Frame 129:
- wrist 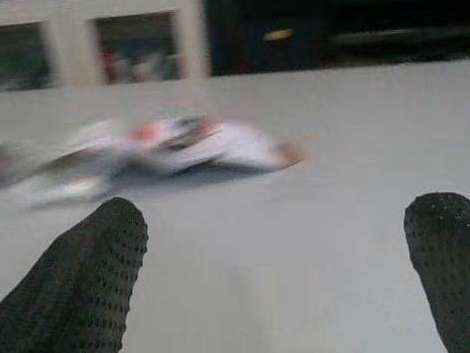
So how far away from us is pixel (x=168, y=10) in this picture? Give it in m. 1.051
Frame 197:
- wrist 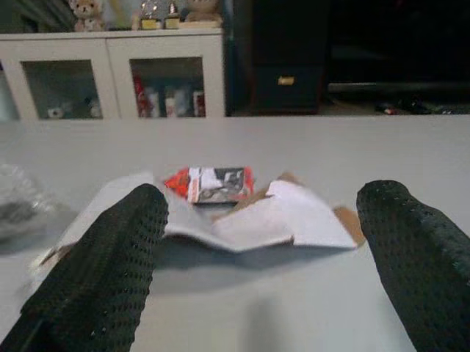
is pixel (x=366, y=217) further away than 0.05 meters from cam Yes.
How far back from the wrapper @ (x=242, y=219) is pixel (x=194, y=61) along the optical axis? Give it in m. 0.711
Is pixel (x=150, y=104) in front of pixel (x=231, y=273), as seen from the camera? No.
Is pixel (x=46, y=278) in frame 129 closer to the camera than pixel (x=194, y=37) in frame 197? Yes.
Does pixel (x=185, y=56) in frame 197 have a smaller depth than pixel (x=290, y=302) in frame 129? No.
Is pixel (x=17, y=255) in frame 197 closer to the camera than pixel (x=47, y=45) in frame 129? Yes.
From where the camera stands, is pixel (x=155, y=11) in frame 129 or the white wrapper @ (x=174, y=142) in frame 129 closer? white wrapper @ (x=174, y=142) in frame 129
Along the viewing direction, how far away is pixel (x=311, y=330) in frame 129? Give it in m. 0.196
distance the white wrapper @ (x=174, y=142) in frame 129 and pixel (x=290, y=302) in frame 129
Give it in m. 0.274
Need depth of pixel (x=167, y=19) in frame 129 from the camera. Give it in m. 1.080
